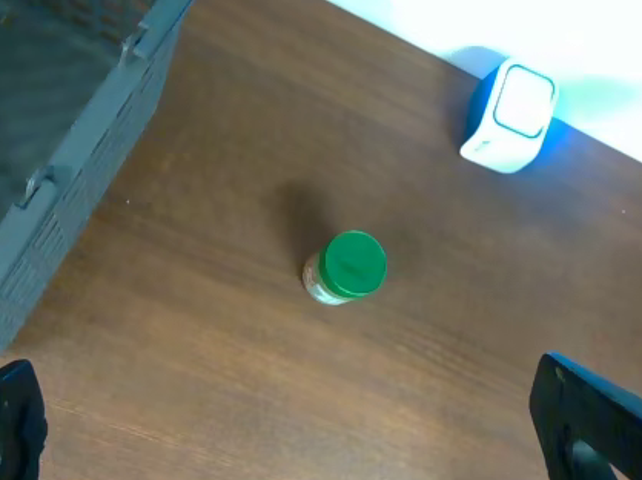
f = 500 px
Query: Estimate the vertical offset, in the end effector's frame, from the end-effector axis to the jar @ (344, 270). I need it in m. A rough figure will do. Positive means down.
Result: 0.20
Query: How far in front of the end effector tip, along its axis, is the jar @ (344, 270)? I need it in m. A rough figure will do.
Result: 0.34
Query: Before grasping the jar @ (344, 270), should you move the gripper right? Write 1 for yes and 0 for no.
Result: 1
